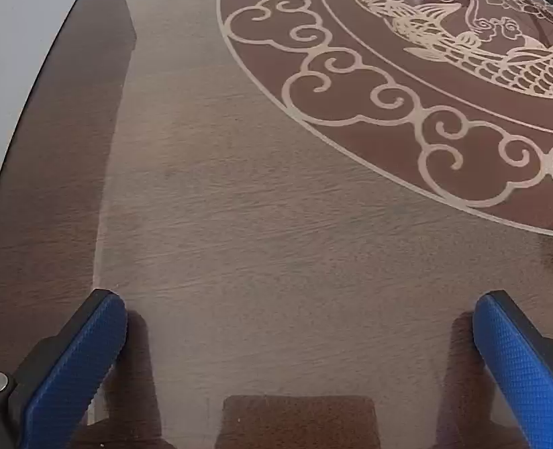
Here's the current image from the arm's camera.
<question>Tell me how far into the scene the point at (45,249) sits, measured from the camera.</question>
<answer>5.1 in.</answer>
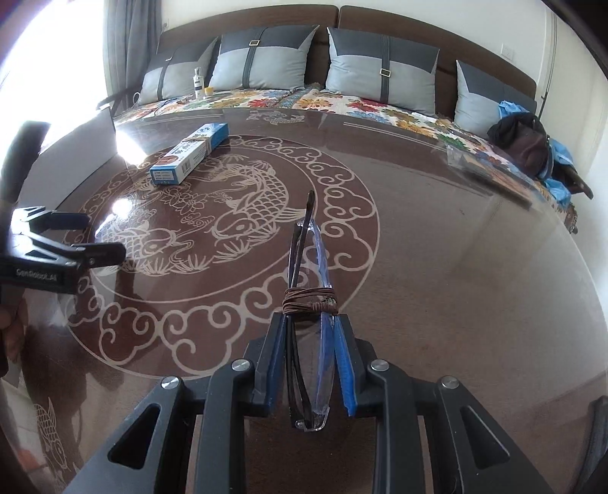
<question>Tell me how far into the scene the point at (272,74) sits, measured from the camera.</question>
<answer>33.7 in.</answer>
